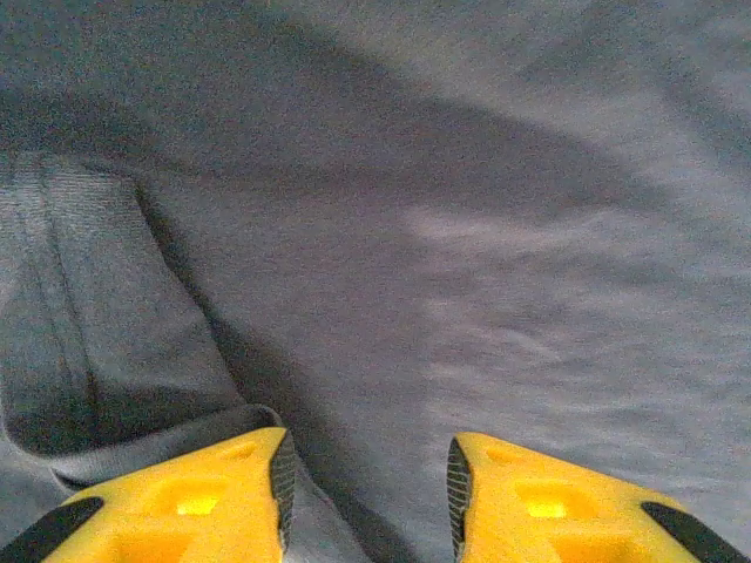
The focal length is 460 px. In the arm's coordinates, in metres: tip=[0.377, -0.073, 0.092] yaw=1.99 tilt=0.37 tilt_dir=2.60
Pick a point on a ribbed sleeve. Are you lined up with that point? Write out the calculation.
Ribbed sleeve: at (82, 305)
Spot straight below the gripper: (304, 329)
Gap right in the image ~ -0.063 m
Gap up in the image ~ 0.020 m
Image right, in the arm's axes = (cos(yaw), sin(yaw)) = (cos(1.99), sin(1.99)) = (-0.407, 0.913)
Image up, in the arm's axes = (-sin(yaw), cos(yaw)) = (-0.913, -0.407)
Move = gap right * image right + gap up * image up = -0.063 * (-0.407, 0.913) + 0.020 * (-0.913, -0.407) = (0.007, -0.066) m
Target = tip + move = (0.377, -0.073) + (0.007, -0.066) = (0.384, -0.139) m
Distance to move = sqrt(0.007**2 + (-0.066)**2) = 0.066 m
Lined up (within 0.02 m)? 0.066 >= 0.02, so no
